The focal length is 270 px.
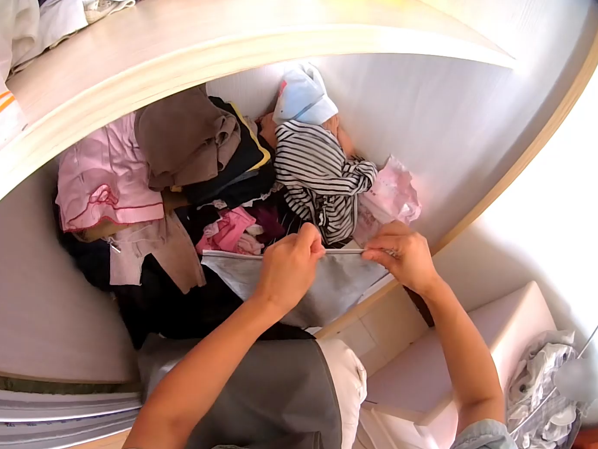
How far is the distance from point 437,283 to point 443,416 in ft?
0.62

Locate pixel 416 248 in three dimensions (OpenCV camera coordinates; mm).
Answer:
(156, 28, 329)

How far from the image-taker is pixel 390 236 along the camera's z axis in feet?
1.18

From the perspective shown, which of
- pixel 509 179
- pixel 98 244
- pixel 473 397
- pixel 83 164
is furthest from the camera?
pixel 98 244

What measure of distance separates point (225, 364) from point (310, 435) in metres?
0.14

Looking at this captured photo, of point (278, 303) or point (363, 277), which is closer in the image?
point (278, 303)

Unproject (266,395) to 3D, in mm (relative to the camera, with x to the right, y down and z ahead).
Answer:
(-43, 251, 335)

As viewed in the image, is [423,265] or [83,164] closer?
[423,265]

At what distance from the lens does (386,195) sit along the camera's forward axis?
62.8 centimetres

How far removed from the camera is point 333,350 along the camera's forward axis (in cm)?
36.3

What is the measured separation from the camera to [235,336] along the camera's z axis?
0.889ft

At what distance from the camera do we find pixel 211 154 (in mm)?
445

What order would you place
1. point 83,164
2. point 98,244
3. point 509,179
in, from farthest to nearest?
point 98,244 > point 83,164 > point 509,179

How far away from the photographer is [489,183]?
0.41 metres

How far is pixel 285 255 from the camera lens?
303 mm

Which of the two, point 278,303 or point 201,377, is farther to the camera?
point 278,303

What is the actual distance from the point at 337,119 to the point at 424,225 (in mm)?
359

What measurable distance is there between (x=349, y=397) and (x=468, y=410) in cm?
18.4

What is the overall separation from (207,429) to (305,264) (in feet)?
1.27

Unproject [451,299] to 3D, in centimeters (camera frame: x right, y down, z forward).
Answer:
(20.6, 9.3, 30.5)

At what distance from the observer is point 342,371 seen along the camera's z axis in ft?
1.13

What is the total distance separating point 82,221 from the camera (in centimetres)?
36.7

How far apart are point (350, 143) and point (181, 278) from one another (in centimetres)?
56.4
